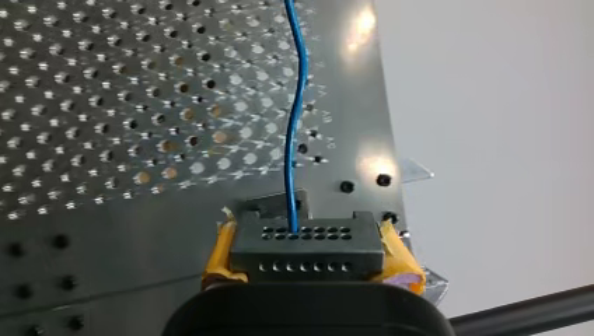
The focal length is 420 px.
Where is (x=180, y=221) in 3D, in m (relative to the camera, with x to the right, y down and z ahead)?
(-0.088, 0.031, 0.313)

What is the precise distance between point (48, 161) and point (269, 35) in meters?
0.184

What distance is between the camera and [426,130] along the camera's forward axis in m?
0.347

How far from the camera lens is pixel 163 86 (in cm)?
30.9

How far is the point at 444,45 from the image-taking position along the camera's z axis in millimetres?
340

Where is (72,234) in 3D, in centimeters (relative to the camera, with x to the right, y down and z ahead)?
(-16.3, 3.9, 30.5)

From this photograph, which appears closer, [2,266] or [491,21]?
[2,266]

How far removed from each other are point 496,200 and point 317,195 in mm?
159

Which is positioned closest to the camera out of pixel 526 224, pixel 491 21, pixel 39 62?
pixel 39 62

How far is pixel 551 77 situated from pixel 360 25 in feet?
0.554

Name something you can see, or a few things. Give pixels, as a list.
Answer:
- black connector (308, 235)
- blue cable (293, 126)

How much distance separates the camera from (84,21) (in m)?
0.302

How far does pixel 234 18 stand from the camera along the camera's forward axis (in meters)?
0.313

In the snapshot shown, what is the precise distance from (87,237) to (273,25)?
0.678 feet

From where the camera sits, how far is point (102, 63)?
304 mm

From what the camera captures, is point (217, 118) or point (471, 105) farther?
point (471, 105)

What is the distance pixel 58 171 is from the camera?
0.993 feet

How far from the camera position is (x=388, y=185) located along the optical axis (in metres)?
0.329
